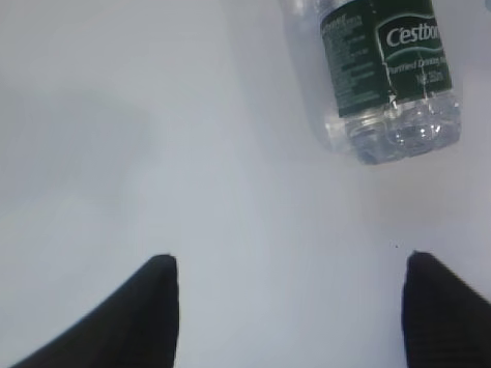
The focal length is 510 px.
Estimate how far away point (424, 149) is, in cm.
25.5
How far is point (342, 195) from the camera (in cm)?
30.7
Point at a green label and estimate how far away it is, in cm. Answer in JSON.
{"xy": [382, 40], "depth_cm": 24.7}
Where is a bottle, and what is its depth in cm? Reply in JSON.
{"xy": [399, 110], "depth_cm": 24.9}
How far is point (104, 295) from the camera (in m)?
0.310
